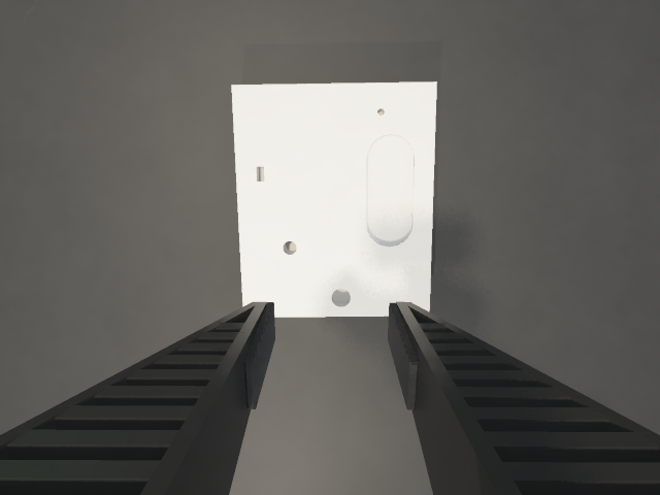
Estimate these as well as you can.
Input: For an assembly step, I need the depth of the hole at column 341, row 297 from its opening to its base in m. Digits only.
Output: 0.008
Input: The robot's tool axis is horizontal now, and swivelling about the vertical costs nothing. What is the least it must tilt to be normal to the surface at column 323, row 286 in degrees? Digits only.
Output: 90
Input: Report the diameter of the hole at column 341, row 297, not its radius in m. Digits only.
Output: 0.013
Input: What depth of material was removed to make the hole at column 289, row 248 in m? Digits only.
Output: 0.015
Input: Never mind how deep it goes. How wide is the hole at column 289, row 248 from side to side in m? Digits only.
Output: 0.009
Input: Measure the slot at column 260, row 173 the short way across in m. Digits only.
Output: 0.005
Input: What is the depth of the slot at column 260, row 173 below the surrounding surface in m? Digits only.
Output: 0.008
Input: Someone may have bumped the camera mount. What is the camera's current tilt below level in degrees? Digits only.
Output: 80
